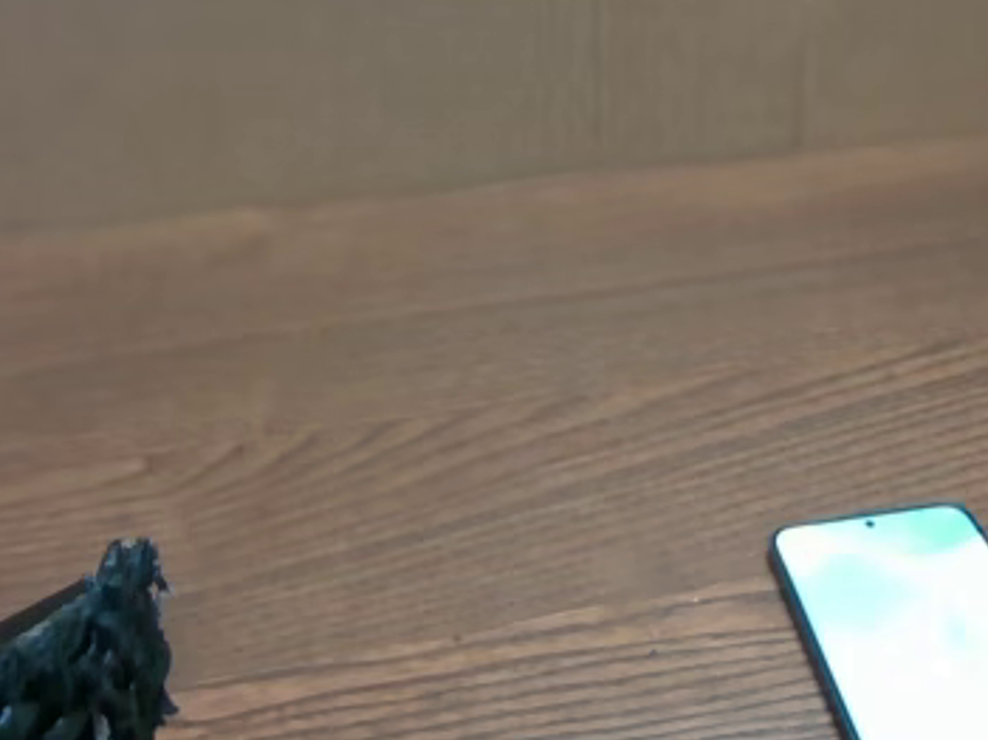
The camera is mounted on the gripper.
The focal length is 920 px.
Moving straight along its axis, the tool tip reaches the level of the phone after 6 inches.
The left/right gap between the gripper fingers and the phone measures 4 inches to the right.
